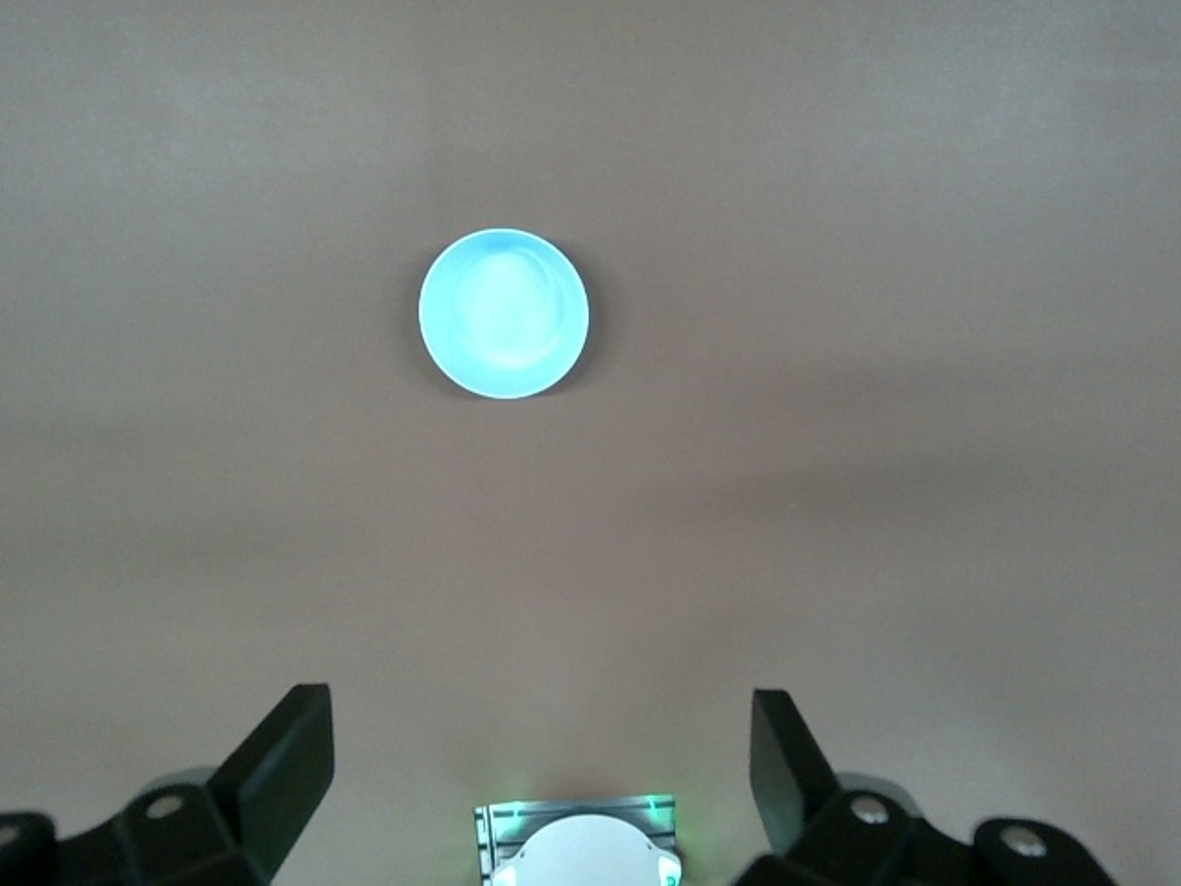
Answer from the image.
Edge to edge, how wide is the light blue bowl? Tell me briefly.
Looks like 12 centimetres.
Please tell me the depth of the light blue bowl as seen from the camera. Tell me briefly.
Around 54 centimetres.
